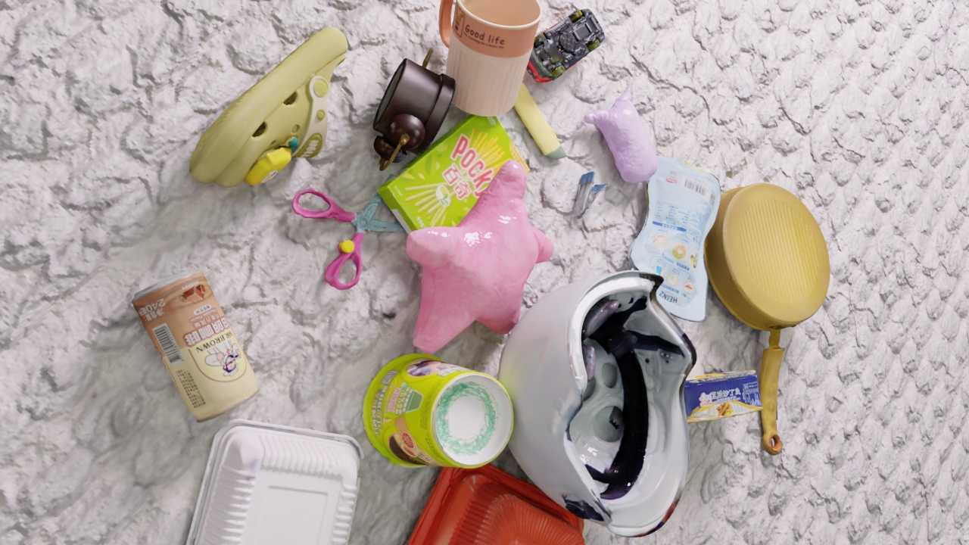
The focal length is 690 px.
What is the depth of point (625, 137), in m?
0.809
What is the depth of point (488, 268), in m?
0.644
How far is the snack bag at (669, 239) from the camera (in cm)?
84.1
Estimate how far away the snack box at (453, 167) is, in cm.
71.5
